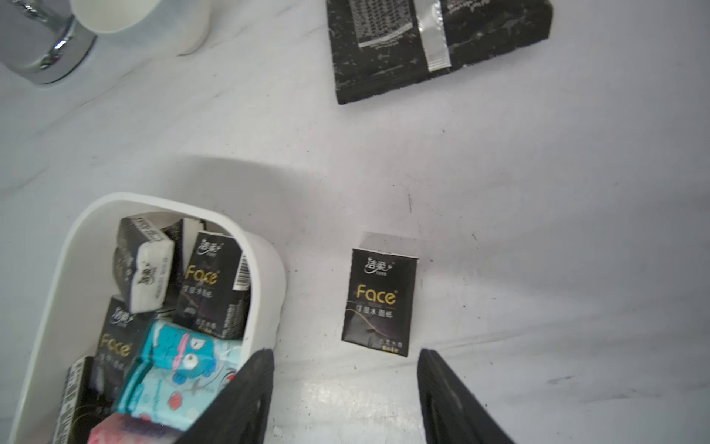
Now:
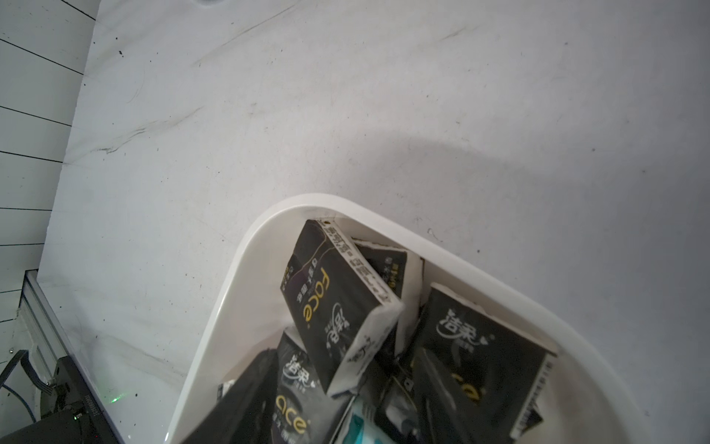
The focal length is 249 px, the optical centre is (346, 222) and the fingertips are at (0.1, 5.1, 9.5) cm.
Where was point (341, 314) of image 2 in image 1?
[131, 257]
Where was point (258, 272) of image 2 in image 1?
[87, 264]
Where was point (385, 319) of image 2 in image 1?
[158, 251]
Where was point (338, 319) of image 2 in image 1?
[127, 258]
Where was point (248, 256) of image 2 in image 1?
[73, 248]
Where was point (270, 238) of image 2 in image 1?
[91, 234]
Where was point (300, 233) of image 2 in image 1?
[117, 229]
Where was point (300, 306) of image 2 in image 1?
[118, 272]
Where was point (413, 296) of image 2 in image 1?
[192, 243]
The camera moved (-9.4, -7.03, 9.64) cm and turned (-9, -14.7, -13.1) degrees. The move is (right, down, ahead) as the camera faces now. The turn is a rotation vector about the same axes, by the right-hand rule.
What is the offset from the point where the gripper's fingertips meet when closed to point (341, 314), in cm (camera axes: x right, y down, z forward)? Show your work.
Same point in image 1: (131, 257)
Lens distortion: small
With the camera's turn undone = (131, 257) rotated by (9, 14.7, 13.1) degrees = (225, 180)
Shift in y = 180 − 314 = -134 px
Pixels from centre = 180 − 222 = -42 px
Depth = (focal length × move down − pixels from centre × move ahead) ÷ shift = (249 × (-7.03) − (-42) × 9.64) ÷ (-134) = (-1750.47 − (-404.88)) ÷ (-134) = -1345.59 ÷ (-134) = 10.0 cm
Right of the camera ≈ -0.2 cm
Down from the camera ≈ 3.5 cm
Offset = (right, down, depth) − fingertips = (-0.2, 3.5, 10.0) − (0.1, 5.1, 9.5) = (-0.3, -1.6, 0.5) cm
Between the fingers? maybe
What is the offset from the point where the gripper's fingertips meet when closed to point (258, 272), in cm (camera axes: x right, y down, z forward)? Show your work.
Same point in image 1: (87, 264)
Lens distortion: small
With the camera's turn undone = (87, 264) rotated by (9, 14.7, 13.1) degrees = (195, 178)
Shift in y = 178 − 272 = -94 px
Pixels from centre = 178 − 222 = -44 px
Depth = (focal length × move down − pixels from centre × move ahead) ÷ shift = (249 × (-7.03) − (-44) × 9.64) ÷ (-94) = (-1750.47 − (-424.16)) ÷ (-94) = -1326.31 ÷ (-94) = 14.1 cm
Right of the camera = (x − centre x) × depth ÷ focal length = (258 − 346) × 14.1 ÷ 249 = -5.0 cm
Down from the camera = (y − centre y) × depth ÷ focal length = (272 − 222) × 14.1 ÷ 249 = 2.8 cm
Offset = (right, down, depth) − fingertips = (-5.0, 2.8, 14.1) − (0.1, 5.1, 9.5) = (-5.1, -2.3, 4.6) cm
Between the fingers? no
